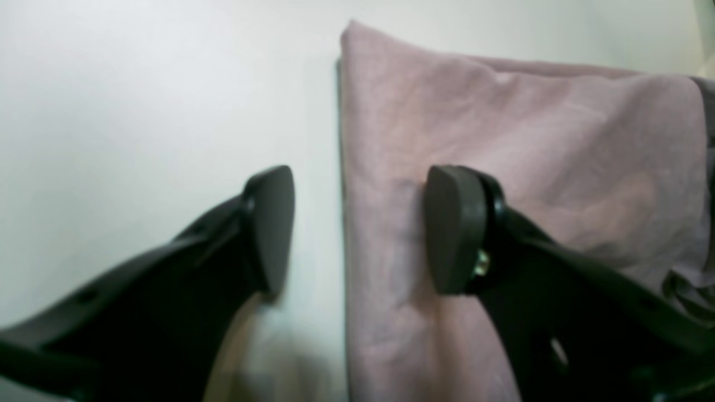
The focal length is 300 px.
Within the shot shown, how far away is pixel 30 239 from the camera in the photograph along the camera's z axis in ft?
0.311

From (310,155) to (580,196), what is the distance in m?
0.130

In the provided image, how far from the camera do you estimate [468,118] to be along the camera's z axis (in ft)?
0.437

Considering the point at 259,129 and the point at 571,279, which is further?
the point at 259,129

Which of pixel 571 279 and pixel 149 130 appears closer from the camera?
pixel 571 279

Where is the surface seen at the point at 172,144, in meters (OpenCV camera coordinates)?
(-0.070, -0.022, 0.110)

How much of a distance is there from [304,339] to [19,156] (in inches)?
4.53

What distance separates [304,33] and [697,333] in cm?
14.6

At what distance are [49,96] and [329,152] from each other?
95 millimetres

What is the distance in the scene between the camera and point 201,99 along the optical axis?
0.374 feet

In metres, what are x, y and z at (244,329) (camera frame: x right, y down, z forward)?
(-0.046, 0.048, 0.117)

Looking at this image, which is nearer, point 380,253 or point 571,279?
point 571,279

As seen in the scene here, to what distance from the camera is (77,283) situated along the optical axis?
9.8 cm

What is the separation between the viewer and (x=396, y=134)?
117 mm

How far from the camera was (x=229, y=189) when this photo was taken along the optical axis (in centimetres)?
11.7

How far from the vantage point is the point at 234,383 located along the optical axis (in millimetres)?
115

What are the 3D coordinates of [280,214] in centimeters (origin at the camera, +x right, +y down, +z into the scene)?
(-2.6, 0.3, 9.7)

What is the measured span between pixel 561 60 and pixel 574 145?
0.255 ft

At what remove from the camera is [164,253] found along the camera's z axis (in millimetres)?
63

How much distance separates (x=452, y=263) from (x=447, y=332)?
54mm

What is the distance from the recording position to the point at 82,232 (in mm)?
100
